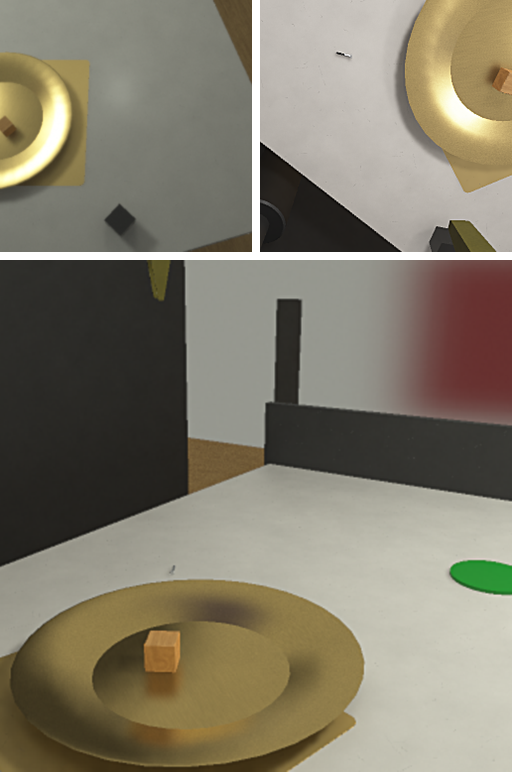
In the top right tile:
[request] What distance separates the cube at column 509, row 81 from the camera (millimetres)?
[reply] 363 mm
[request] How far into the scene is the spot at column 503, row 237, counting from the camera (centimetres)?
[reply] 50 cm
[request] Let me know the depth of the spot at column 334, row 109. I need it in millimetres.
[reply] 389 mm
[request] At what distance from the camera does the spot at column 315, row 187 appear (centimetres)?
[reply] 81 cm
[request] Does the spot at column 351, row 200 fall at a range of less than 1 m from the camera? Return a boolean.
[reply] true
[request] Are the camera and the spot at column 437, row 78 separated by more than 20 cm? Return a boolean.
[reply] true
